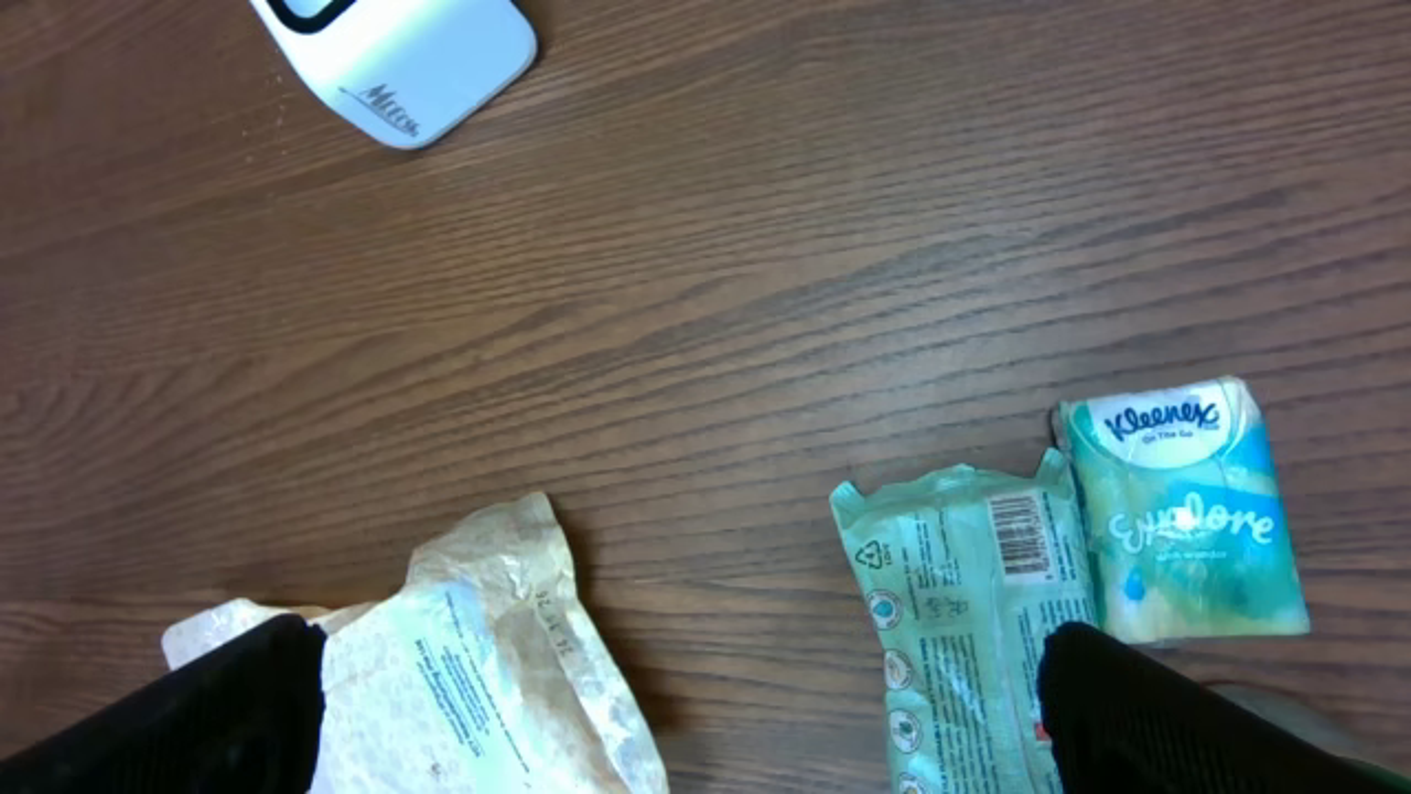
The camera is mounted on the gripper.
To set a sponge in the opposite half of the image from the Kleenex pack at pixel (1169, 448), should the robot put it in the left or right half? left
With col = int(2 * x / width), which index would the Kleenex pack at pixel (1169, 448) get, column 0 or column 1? column 1
